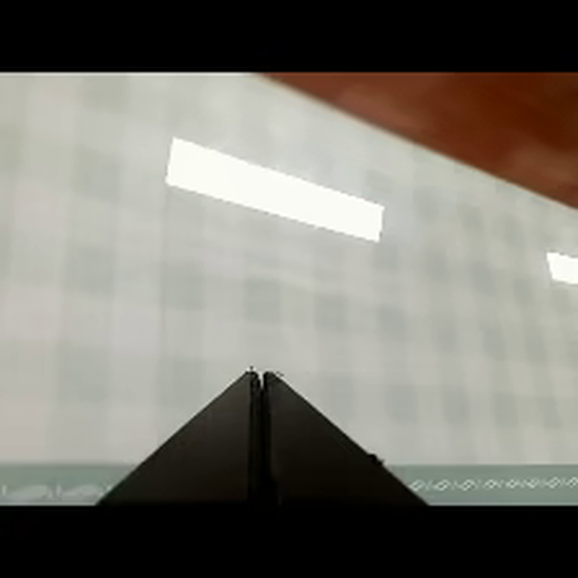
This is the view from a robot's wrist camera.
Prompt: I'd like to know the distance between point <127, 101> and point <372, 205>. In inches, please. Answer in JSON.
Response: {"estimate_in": 11.1}

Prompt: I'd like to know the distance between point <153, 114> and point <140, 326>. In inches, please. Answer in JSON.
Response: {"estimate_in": 7.8}

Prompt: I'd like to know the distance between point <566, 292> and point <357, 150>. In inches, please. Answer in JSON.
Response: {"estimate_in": 14.3}

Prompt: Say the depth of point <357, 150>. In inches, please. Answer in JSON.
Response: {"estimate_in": 27.2}

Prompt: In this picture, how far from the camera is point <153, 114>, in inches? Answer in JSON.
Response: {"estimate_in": 21.6}

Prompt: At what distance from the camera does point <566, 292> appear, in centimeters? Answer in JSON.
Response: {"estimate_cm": 82.7}

